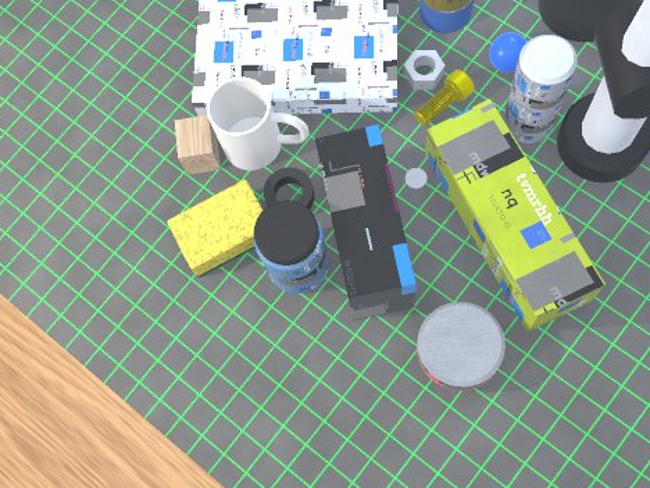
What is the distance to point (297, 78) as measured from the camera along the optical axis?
931 mm

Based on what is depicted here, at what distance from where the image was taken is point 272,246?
0.788 meters

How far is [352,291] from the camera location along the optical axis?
2.580ft

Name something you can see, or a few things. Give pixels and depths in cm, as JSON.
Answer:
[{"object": "block", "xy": [197, 145], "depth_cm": 90.2}, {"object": "nut", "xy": [424, 60], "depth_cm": 95.1}, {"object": "bolt", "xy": [446, 96], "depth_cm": 91.8}]

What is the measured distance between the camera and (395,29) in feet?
3.083

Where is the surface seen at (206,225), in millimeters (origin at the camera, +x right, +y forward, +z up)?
(-126, 881, 19)

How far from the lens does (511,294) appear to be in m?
0.842

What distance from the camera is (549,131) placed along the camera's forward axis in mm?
907

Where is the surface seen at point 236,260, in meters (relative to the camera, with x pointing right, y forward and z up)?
(-0.096, 0.904, -0.018)

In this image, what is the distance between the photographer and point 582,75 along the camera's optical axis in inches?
36.97

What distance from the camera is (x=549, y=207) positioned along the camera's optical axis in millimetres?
826
